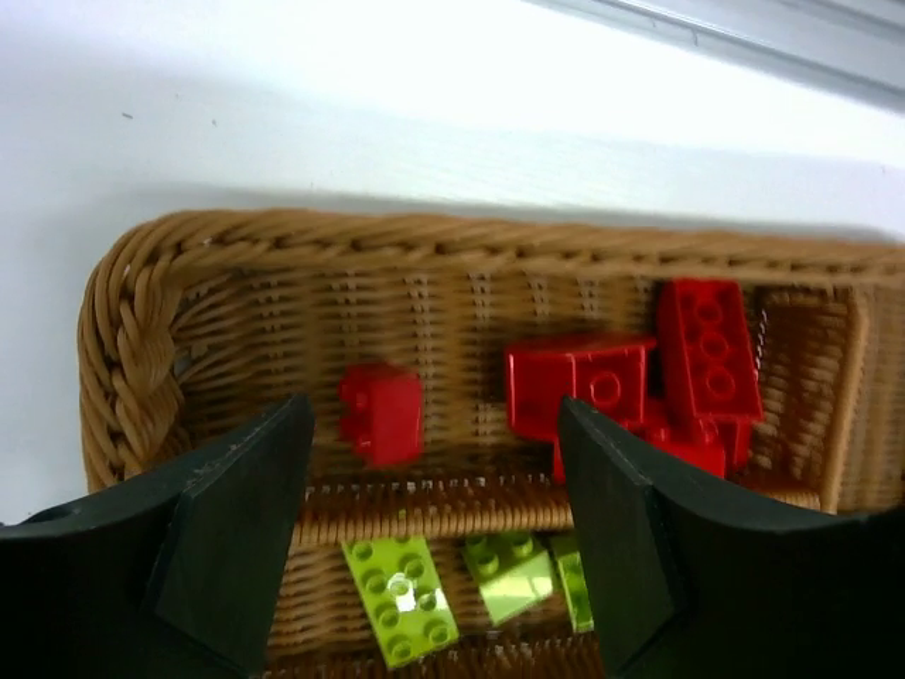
[request] Does dragging the brown wicker tray @ (218, 314) rightward take it away from the middle of the image?
A) yes
B) no
[reply] B)
[request] Suppose the image were accidentally flipped left-to-right. On which side of centre would the brown wicker tray @ (218, 314) then be, left or right?
A) left
B) right
[reply] B)
